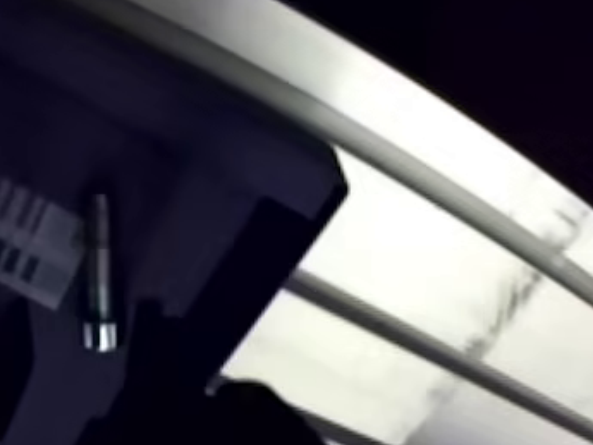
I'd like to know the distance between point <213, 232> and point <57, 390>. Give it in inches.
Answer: 3 in
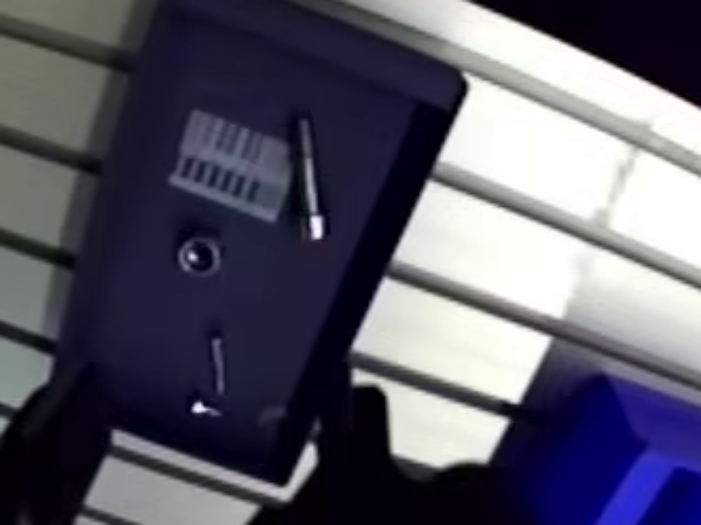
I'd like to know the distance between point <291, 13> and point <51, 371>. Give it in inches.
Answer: 8 in
